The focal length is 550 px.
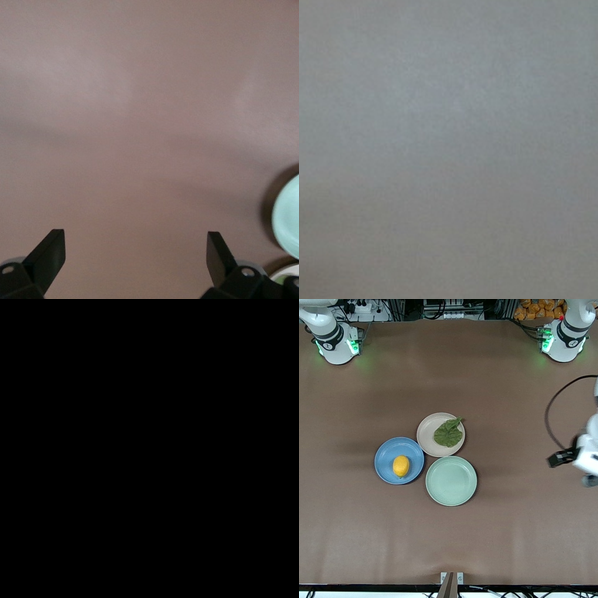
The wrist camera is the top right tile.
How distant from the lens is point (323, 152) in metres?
0.547

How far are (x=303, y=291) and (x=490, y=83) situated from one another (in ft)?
0.938

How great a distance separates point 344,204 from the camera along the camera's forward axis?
55.2 cm

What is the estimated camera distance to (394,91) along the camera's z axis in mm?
559

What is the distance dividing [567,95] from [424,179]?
0.552 feet

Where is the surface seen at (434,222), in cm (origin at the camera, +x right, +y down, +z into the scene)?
(-1.6, 7.5, 57.0)

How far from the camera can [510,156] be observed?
1.914ft

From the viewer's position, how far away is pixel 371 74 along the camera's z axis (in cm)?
55.4

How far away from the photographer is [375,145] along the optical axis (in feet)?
1.825

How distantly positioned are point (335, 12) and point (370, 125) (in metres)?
0.121

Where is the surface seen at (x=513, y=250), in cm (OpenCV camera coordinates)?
(6.4, 10.3, 58.7)

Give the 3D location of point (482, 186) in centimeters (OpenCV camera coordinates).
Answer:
(3.2, 3.8, 57.9)

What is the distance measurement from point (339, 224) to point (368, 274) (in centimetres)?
5.9

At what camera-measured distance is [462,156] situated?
574 millimetres

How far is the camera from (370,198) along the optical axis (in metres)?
0.557

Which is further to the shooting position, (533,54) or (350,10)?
(533,54)

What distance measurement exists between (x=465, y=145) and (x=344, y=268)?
6.93 inches

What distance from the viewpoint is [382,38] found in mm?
555

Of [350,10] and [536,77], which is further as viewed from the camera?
[536,77]

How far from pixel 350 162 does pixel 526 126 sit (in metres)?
0.182
